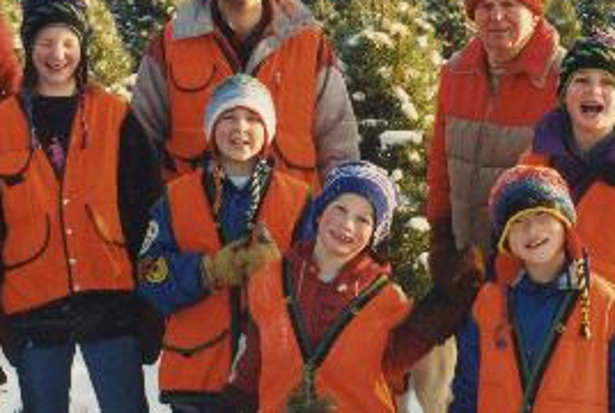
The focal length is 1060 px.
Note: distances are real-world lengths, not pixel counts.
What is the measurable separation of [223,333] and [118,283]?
50 cm

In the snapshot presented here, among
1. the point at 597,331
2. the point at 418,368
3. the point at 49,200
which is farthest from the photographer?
the point at 418,368

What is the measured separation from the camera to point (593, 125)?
3910mm

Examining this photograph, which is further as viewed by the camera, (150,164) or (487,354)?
(150,164)

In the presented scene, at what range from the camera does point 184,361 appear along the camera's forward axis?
162 inches

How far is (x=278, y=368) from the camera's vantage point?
3804mm

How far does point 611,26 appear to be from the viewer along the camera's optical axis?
19359mm

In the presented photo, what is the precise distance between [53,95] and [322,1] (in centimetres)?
1001

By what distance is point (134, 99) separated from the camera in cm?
489

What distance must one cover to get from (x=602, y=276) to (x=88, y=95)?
7.09 ft

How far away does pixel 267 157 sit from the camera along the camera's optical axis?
453 centimetres

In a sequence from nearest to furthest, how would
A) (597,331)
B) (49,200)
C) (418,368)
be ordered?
1. (597,331)
2. (49,200)
3. (418,368)

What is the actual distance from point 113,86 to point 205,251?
9924 millimetres

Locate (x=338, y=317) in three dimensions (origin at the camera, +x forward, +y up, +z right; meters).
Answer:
(3.80, -0.40, 0.11)

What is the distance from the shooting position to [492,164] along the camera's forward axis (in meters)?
4.59

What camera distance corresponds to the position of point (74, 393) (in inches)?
305

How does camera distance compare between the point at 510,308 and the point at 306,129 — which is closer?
the point at 510,308

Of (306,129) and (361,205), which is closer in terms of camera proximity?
(361,205)

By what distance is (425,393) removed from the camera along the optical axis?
537cm

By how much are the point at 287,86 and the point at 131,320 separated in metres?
1.20

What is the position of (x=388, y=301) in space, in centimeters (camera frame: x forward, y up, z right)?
(386, -35, 30)

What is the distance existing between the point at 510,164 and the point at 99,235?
5.79ft

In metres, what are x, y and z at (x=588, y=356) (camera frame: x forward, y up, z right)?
(3.55, -0.51, 0.96)
